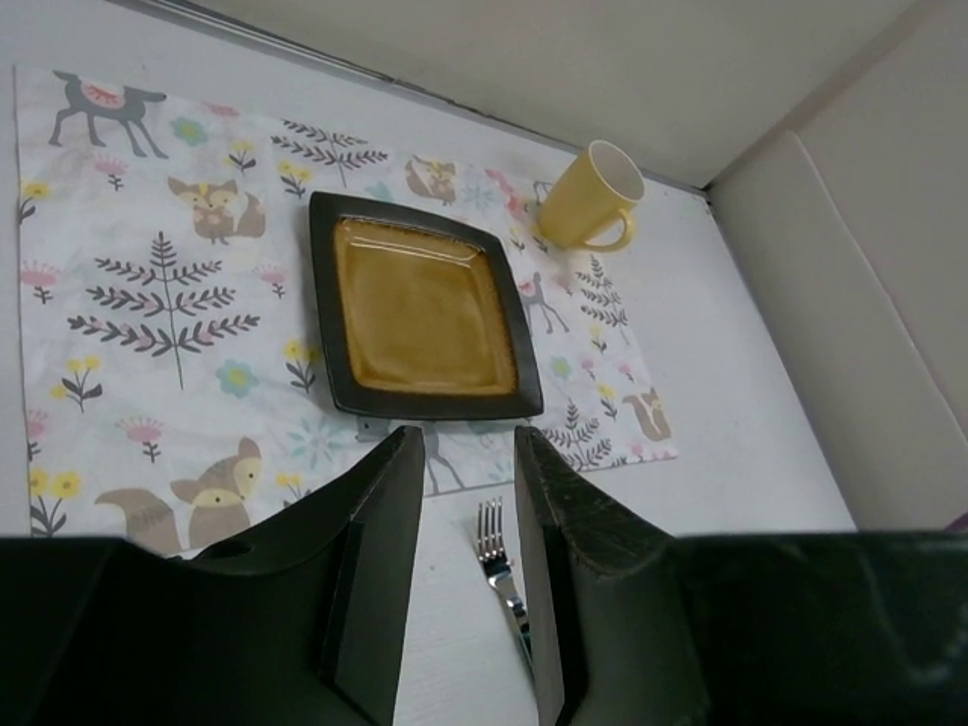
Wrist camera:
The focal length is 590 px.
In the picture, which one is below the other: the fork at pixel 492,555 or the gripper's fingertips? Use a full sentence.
In the picture, the fork at pixel 492,555 is below the gripper's fingertips.
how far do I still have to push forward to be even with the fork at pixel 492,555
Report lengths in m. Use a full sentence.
Moving straight along its axis, the tool tip reaches the level of the fork at pixel 492,555 after 0.092 m.
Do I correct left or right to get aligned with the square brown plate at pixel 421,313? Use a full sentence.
Horizontally, the square brown plate at pixel 421,313 is offset from the gripper to the left.
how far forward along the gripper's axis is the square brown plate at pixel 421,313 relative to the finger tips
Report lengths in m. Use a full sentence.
The fingertips would draw even with the square brown plate at pixel 421,313 after a forward move of 0.275 m.
